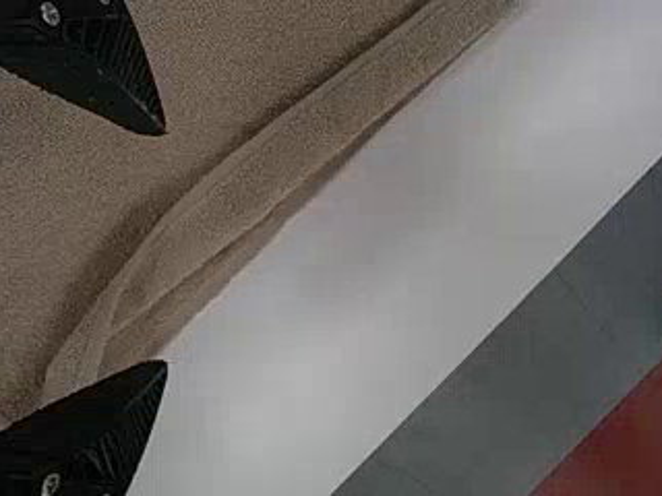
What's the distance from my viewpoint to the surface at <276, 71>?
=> 0.242 m
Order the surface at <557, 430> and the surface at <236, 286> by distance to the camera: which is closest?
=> the surface at <236, 286>
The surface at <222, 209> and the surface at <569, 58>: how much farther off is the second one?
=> 0.039 m
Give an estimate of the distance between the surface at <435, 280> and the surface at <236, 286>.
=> 0.137 m
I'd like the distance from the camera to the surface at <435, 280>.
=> 0.317 m
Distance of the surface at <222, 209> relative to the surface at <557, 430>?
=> 1.768 m
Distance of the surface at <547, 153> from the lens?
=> 0.305 m
